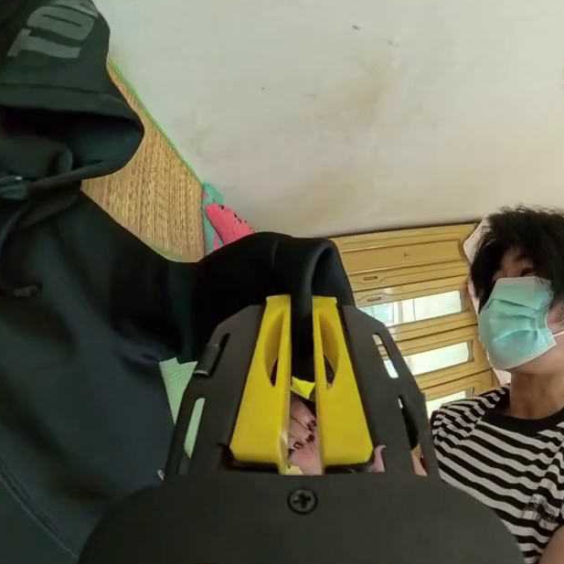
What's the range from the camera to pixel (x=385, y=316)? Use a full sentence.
From the lens, pixel (x=385, y=316) is about 133.2 centimeters away.
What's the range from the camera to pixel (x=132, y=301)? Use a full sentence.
From the lens, pixel (x=132, y=301) is about 28.8 centimeters away.
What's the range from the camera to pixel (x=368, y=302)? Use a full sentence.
From the lens, pixel (x=368, y=302) is about 132.5 centimeters away.
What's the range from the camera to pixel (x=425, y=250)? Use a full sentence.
From the lens, pixel (x=425, y=250) is about 133.3 centimeters away.
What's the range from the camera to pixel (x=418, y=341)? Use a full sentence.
From the lens, pixel (x=418, y=341) is about 131.6 centimeters away.
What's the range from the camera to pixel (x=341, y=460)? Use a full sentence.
From the lens, pixel (x=341, y=460) is about 5.6 centimeters away.
